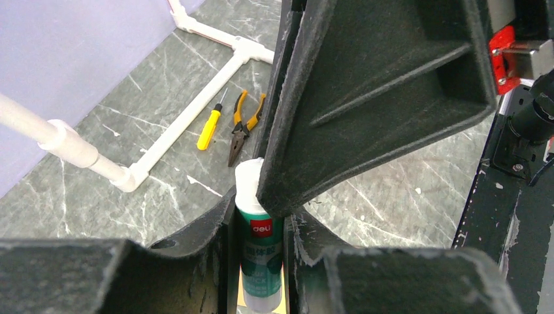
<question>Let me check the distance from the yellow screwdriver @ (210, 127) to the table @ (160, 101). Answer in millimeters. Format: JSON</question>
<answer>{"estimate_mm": 142}</answer>
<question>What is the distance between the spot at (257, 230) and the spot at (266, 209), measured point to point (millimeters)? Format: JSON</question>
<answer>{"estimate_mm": 14}</answer>
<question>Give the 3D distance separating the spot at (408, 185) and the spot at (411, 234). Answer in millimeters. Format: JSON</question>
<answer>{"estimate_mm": 82}</answer>
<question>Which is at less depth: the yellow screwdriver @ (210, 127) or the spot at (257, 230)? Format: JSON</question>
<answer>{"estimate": "spot at (257, 230)"}</answer>
